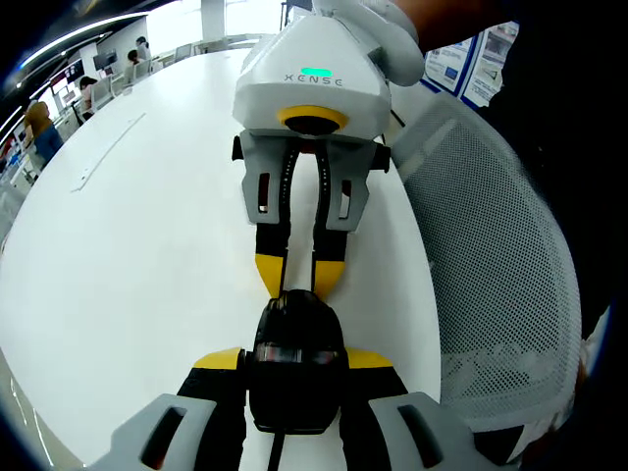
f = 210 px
**Question:** Camera distance of point (134, 250)?
**Answer:** 17.9 cm

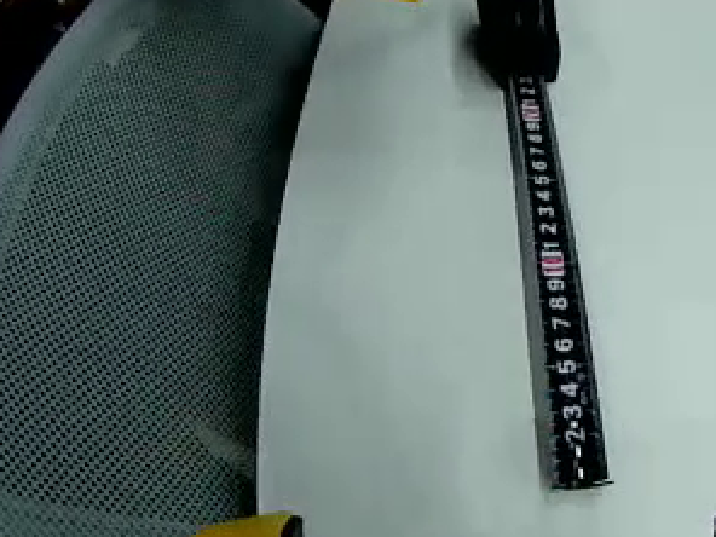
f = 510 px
**Question:** Camera distance of point (603, 451)?
**Answer:** 17.7 cm

